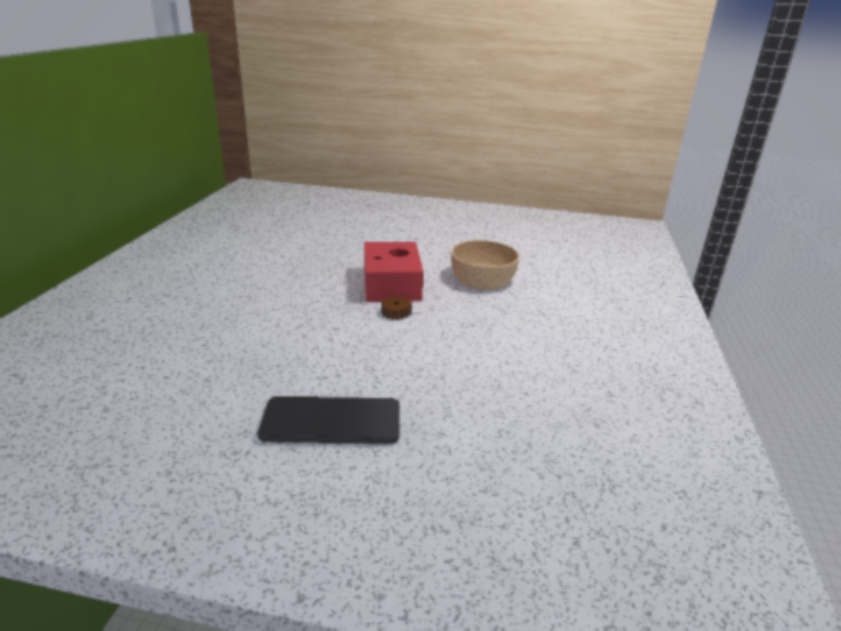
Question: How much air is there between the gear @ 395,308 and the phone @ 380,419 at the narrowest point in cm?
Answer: 18.1 cm

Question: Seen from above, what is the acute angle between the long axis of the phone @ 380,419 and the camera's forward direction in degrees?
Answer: 88 degrees

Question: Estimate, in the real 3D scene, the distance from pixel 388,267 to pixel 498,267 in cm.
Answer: 16.1 cm

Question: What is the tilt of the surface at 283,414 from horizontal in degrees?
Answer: 0 degrees

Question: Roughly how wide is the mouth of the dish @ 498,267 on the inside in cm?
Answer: 10.0 cm

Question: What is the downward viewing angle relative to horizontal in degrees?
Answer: 29 degrees

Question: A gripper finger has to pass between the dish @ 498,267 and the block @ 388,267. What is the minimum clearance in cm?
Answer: 5.1 cm

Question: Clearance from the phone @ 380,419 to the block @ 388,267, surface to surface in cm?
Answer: 23.1 cm

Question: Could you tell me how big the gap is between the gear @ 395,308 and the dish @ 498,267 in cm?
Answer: 10.5 cm

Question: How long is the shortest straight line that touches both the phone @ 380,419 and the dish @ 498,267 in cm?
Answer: 29.5 cm

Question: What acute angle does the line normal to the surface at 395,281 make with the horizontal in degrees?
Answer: 0 degrees

